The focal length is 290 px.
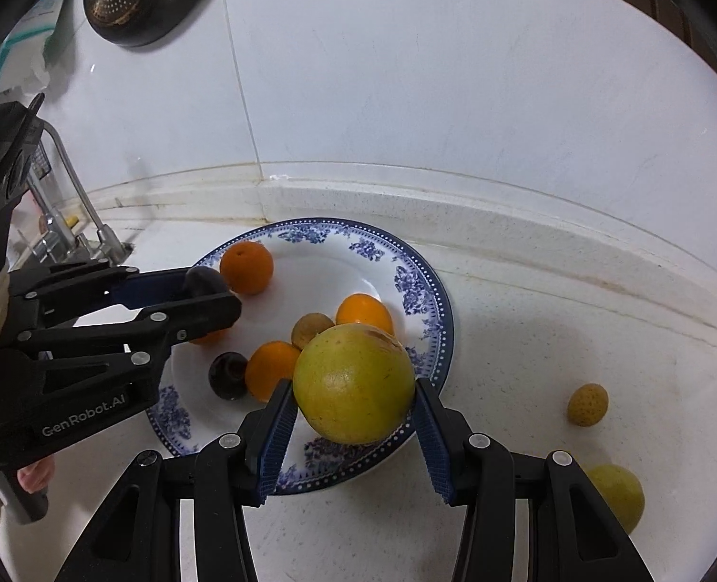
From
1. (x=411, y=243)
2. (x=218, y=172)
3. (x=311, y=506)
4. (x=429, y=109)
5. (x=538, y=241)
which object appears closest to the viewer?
(x=311, y=506)

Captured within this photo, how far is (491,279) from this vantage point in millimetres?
210

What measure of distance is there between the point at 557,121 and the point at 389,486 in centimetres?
24.6

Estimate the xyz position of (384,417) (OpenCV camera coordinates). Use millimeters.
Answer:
(9, 44, 95)

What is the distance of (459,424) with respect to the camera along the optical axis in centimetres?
8.3

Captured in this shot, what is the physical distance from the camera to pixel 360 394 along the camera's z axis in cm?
9.3

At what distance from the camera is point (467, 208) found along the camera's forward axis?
8.11 inches

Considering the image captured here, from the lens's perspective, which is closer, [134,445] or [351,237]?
[134,445]

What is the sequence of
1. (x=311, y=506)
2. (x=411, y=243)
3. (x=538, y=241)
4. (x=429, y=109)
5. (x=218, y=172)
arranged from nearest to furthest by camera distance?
(x=311, y=506) < (x=429, y=109) < (x=538, y=241) < (x=411, y=243) < (x=218, y=172)

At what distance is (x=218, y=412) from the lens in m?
0.15

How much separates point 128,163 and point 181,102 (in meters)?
0.17

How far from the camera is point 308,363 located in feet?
0.34

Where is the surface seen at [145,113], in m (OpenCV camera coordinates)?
(-0.243, -0.210, 0.224)

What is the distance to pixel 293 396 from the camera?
0.11 meters

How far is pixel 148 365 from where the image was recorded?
0.07 m

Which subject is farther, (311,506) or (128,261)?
(128,261)

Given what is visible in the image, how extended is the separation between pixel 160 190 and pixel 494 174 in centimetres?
37.6

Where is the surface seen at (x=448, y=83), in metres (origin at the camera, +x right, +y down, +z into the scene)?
(0.061, -0.140, 0.154)

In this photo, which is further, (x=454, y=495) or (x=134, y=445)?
(x=134, y=445)

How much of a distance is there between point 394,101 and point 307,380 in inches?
7.43

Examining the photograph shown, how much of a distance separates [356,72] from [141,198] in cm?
34.1

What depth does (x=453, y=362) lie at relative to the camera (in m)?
0.17

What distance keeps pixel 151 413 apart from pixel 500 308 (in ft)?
0.80
